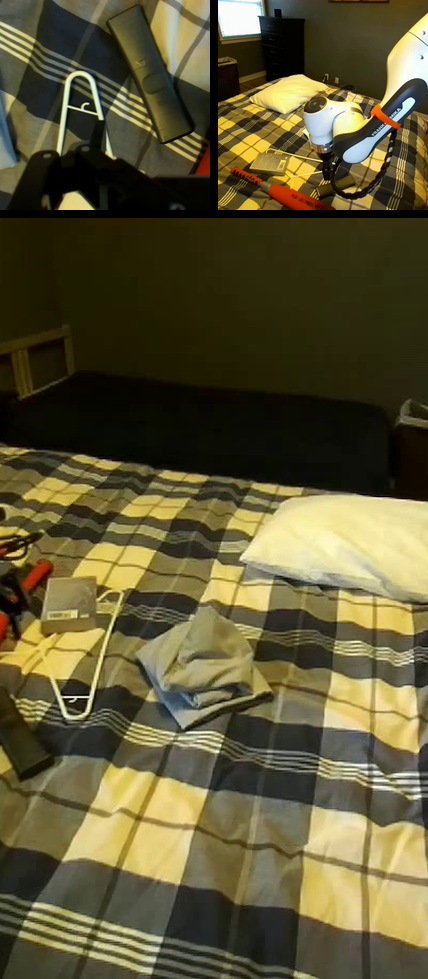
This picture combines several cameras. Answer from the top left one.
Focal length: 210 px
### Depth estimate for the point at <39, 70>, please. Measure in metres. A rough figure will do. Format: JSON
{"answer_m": 0.32}

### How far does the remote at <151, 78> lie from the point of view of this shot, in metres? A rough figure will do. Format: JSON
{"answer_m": 0.29}

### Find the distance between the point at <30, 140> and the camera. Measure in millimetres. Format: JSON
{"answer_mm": 351}

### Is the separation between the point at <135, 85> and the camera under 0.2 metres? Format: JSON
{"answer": false}

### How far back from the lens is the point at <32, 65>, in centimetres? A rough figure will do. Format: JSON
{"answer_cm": 33}

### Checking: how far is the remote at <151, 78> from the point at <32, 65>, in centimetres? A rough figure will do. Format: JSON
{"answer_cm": 18}

